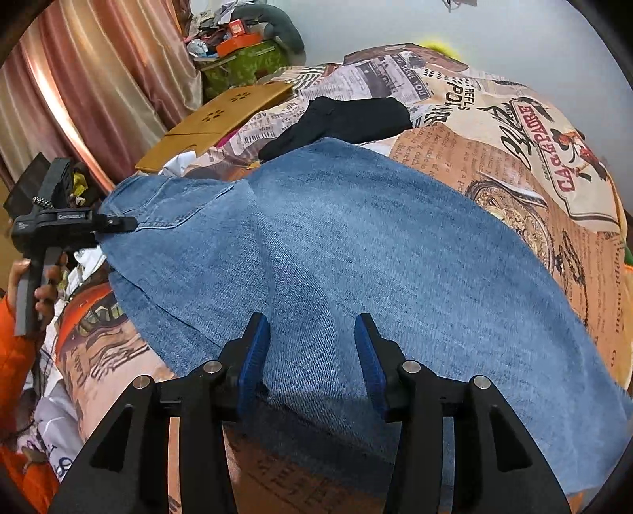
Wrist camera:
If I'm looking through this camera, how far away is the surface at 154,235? 18.2cm
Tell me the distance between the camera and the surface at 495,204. 18.7cm
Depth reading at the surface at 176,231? 17.7cm
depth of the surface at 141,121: 108.3cm
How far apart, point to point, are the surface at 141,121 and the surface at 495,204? 175.4cm
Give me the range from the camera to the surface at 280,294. 13.3cm
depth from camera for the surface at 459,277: 13.6cm
